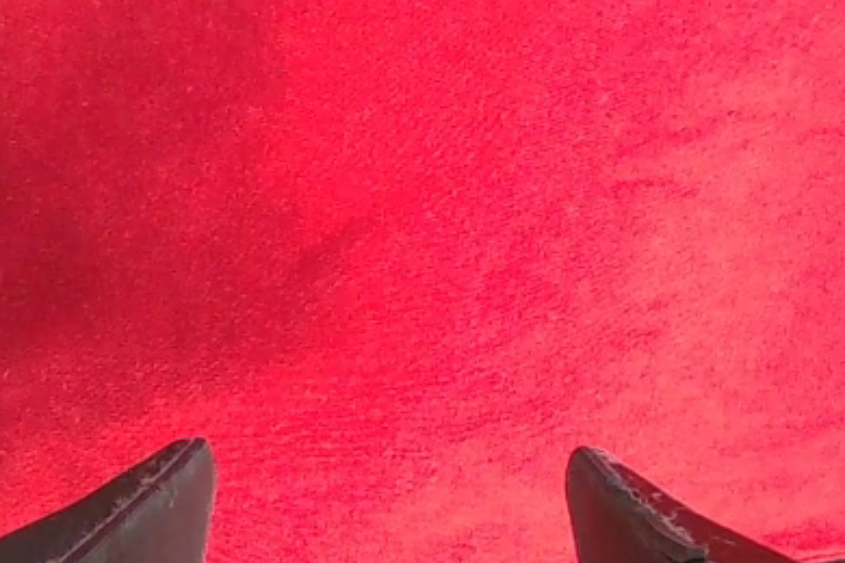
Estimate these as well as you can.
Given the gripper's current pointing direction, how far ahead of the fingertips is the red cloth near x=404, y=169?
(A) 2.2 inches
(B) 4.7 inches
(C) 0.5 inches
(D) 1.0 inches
A
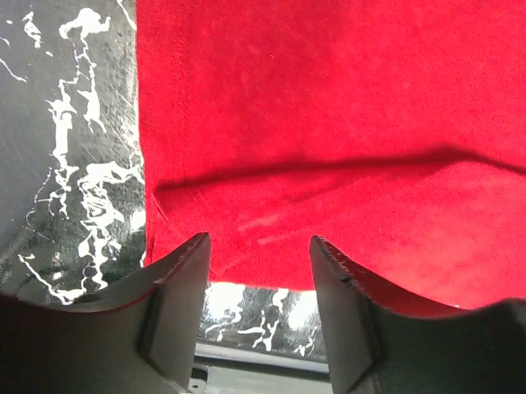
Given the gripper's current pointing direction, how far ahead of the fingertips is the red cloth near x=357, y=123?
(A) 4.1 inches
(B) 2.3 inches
B
